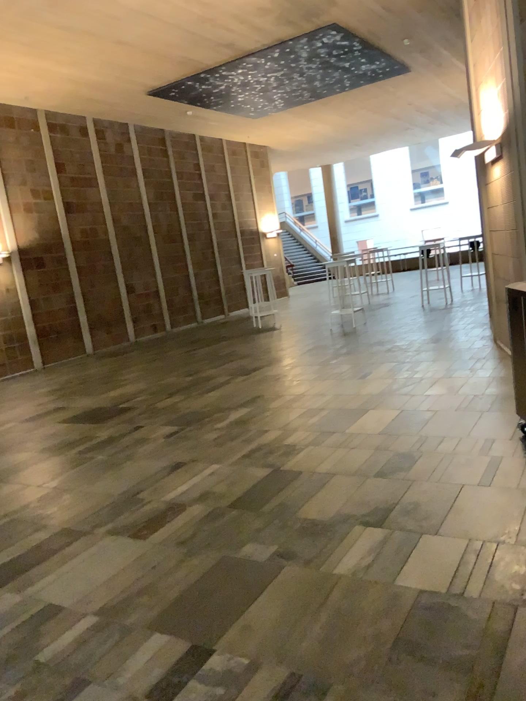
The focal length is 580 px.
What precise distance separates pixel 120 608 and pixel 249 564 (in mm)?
612

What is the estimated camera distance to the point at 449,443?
155 inches

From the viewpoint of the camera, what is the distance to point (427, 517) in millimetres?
2967

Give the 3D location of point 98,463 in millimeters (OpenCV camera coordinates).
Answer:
(-1314, 908, 4621)

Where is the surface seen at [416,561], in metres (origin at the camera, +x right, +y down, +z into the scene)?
(0.68, 0.95, 2.58)

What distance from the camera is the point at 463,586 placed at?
2.36 m

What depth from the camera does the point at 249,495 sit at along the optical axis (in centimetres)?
358

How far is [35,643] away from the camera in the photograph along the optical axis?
7.96 feet

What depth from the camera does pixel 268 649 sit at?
216 cm

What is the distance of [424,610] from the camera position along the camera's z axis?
224 cm

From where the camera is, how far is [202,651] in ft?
7.19

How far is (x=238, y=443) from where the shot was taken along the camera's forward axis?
15.2 ft

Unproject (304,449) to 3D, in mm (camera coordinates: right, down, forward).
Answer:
(294, 740, 4277)

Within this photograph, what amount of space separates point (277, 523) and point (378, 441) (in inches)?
51.8

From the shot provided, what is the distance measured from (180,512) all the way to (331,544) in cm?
106

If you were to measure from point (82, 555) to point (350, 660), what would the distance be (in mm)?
1661

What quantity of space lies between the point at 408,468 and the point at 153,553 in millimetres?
1624
